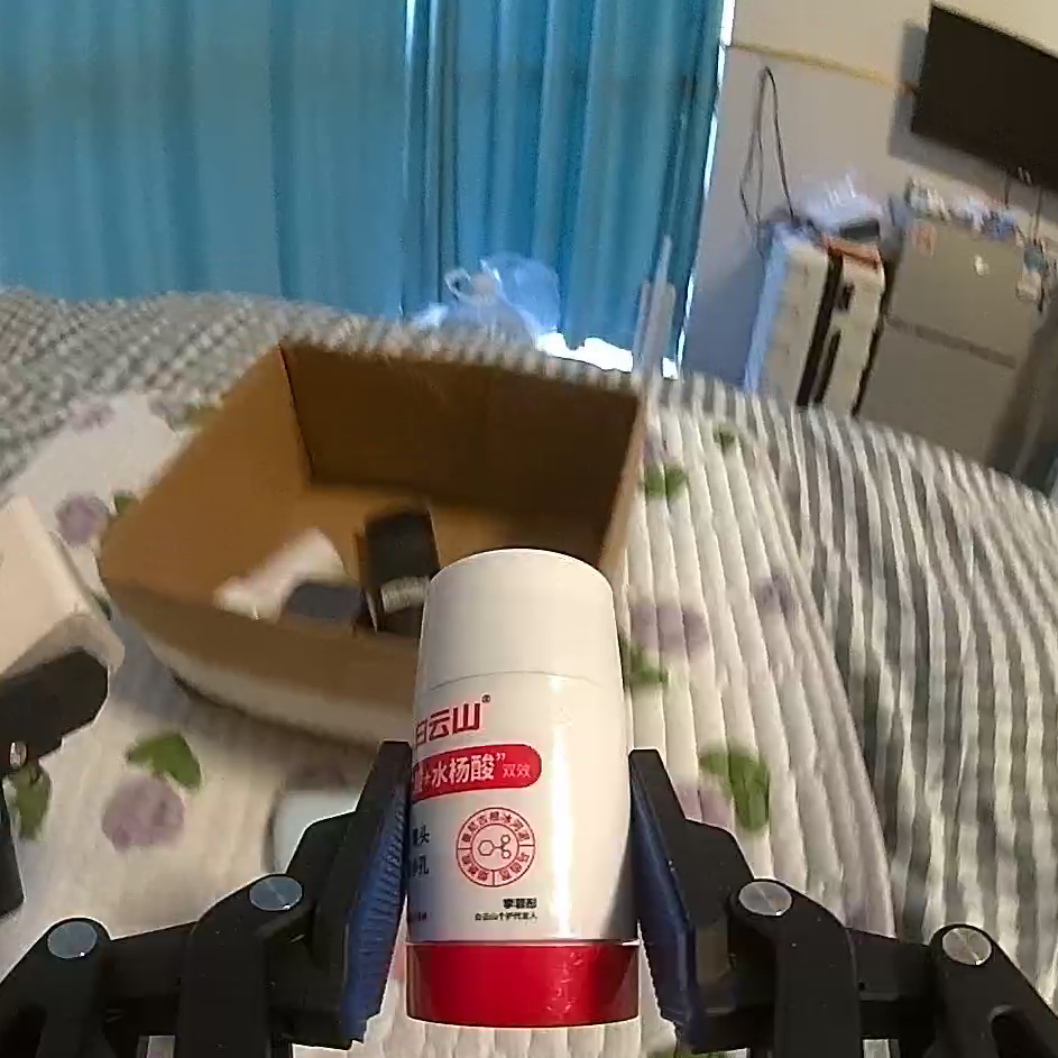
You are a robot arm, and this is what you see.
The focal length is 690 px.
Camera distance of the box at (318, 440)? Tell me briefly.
The range from the camera to the box at (318, 440) is 42.9cm.
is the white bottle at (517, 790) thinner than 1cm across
nope
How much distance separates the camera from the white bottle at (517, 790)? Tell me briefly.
Along the camera's viewing axis, the white bottle at (517, 790) is 9.5cm out.
